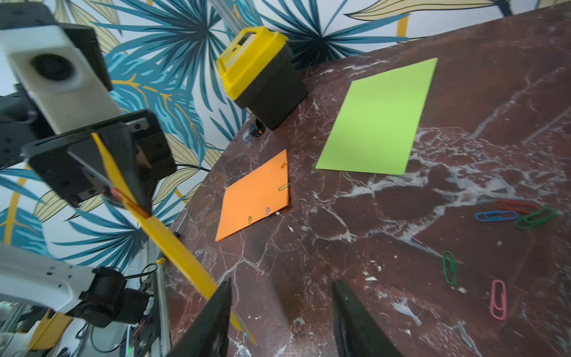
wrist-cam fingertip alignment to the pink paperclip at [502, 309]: 18 centimeters right and 7 centimeters down
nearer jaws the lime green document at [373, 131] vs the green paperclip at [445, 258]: the green paperclip
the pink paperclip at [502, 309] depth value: 16 centimeters
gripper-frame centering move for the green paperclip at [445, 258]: 16 centimeters right and 7 centimeters down
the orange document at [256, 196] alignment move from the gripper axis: 6 centimeters left and 15 centimeters down
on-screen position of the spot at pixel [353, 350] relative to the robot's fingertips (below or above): below
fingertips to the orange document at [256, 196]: 36 centimeters
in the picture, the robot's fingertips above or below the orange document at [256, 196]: below
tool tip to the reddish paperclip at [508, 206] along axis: 10 centimeters
